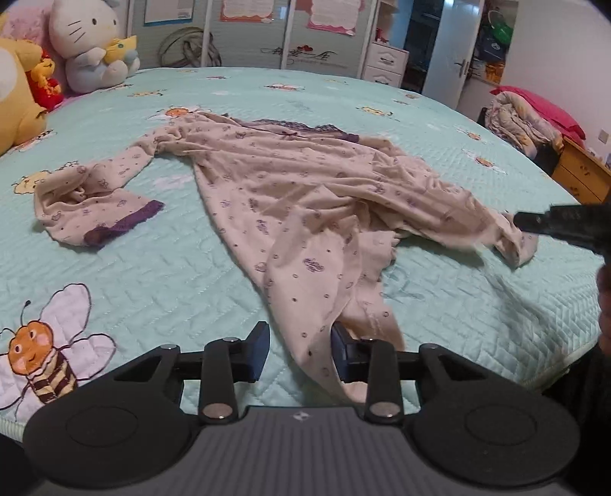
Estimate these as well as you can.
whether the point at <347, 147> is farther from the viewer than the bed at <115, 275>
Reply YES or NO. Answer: YES.
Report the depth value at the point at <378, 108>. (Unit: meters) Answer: 0.84 m, roughly.
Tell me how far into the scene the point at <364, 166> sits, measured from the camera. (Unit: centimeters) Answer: I'd say 37 cm.
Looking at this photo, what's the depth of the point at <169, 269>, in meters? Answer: About 0.21 m.
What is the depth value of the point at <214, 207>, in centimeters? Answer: 27 cm.
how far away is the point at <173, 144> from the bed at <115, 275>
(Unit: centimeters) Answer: approx 25 cm
